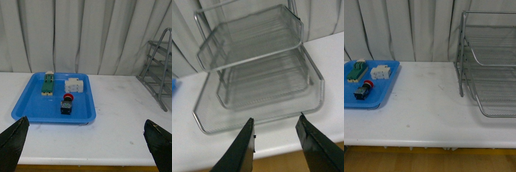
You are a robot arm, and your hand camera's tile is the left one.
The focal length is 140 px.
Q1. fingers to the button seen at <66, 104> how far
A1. I estimate 382 mm.

